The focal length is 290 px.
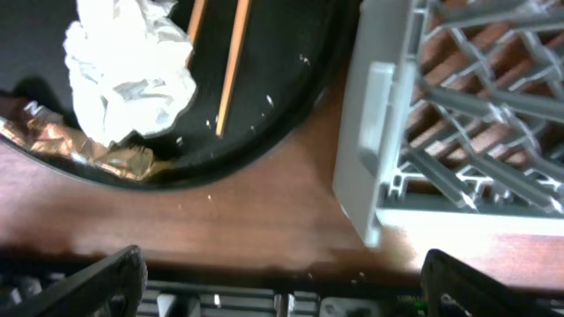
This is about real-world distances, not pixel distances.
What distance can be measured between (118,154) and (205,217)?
0.337ft

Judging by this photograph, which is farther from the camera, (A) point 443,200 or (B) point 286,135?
(A) point 443,200

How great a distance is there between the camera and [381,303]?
0.944 ft

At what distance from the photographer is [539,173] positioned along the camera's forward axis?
24.0 centimetres

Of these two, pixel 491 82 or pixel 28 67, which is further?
pixel 28 67

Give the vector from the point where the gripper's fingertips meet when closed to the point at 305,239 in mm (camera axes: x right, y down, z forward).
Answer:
(27, 51, 205)

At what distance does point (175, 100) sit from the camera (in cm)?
21.8

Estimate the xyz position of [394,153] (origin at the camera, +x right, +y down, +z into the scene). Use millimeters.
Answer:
(61, -2, 152)

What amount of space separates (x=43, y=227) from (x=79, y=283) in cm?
32.4

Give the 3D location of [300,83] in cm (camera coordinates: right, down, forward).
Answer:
(1.7, -6.3, 24.0)

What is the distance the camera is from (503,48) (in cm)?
22.4

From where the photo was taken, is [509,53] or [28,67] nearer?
[509,53]

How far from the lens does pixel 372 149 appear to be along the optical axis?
190mm

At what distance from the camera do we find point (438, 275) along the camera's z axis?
0.085m

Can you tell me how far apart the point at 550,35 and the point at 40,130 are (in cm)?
41.3

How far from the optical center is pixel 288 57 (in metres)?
0.234

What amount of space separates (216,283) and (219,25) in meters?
0.255

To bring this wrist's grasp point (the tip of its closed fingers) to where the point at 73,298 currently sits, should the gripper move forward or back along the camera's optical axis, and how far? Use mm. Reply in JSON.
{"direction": "back", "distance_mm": 30}

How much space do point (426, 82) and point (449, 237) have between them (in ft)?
0.551

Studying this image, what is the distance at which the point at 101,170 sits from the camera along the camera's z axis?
0.260 meters

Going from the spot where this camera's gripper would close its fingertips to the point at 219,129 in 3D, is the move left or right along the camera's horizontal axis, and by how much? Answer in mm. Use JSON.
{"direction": "left", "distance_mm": 53}

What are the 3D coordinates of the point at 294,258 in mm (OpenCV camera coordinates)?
(16, 109, 308)

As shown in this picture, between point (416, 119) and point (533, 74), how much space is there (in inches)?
3.35

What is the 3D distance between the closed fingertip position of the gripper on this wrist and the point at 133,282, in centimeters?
4.6

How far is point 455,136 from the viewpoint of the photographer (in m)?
0.225
